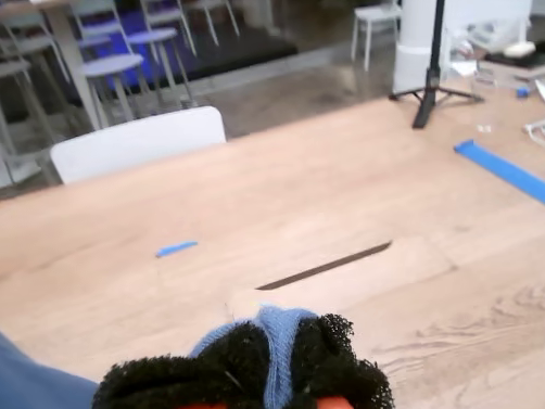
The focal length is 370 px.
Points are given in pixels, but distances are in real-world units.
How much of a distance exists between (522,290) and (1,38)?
365.6 centimetres

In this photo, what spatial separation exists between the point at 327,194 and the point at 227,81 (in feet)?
11.085

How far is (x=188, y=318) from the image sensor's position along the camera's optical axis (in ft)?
1.686

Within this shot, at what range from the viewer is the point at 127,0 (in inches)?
124.72

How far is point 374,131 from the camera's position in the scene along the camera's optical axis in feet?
3.012

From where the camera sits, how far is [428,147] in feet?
2.699

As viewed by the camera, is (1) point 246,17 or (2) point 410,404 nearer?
(2) point 410,404

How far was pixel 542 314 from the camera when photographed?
0.457m

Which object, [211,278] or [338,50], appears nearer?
[211,278]

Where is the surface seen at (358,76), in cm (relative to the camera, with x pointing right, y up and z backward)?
(83.8, 124.8, -363.1)

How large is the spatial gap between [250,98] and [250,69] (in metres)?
0.523

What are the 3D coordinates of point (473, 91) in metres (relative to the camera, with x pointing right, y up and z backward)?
(0.546, 0.307, -1.030)

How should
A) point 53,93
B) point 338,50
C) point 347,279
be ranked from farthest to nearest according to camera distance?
point 338,50 > point 53,93 > point 347,279

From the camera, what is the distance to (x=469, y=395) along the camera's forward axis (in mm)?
391

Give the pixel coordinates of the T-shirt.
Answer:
(275,337)

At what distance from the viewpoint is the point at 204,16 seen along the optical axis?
11.463ft

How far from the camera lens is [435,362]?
0.424 metres

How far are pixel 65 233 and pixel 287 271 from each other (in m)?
0.473
